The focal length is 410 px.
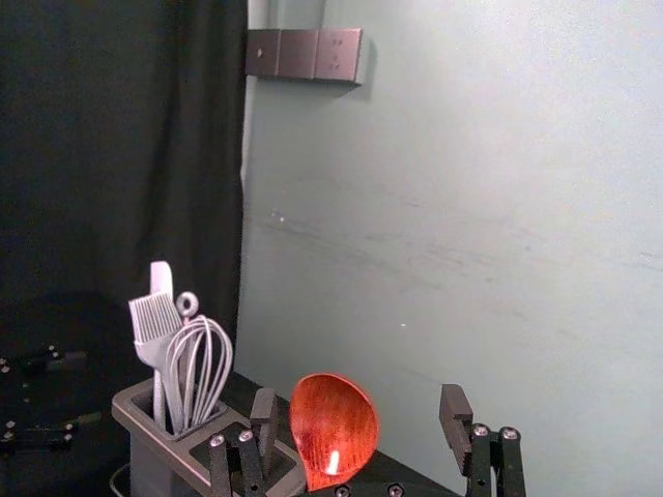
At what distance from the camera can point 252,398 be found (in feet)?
1.916

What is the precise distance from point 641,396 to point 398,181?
1.688 ft

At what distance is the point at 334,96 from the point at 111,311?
1.943 feet

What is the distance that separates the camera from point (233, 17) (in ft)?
2.676

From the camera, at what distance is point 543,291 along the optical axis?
2.181ft

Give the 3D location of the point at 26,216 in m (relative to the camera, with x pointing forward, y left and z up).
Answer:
(0.701, 0.528, 0.057)

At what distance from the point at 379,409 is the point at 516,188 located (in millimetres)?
527

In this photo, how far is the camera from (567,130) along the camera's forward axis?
1.992 ft

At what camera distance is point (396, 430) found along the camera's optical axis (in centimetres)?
85.8

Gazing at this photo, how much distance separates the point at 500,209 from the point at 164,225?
2.227ft

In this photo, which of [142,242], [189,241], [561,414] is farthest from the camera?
[189,241]

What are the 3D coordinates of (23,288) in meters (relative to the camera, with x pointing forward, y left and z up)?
(0.732, 0.557, -0.070)

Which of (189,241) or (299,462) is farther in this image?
(189,241)

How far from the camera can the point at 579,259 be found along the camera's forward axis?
0.629m

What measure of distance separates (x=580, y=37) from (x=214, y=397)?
0.666 m

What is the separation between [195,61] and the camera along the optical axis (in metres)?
0.814

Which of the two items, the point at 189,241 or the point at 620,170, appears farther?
the point at 189,241

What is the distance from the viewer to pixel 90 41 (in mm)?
689

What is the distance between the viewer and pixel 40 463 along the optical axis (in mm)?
430

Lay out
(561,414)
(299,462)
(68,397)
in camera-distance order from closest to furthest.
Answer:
(299,462)
(68,397)
(561,414)

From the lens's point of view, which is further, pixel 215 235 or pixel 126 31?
pixel 215 235

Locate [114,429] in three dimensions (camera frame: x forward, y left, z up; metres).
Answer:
(0.488, 0.261, -0.217)

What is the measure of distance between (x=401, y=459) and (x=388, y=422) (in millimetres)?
83
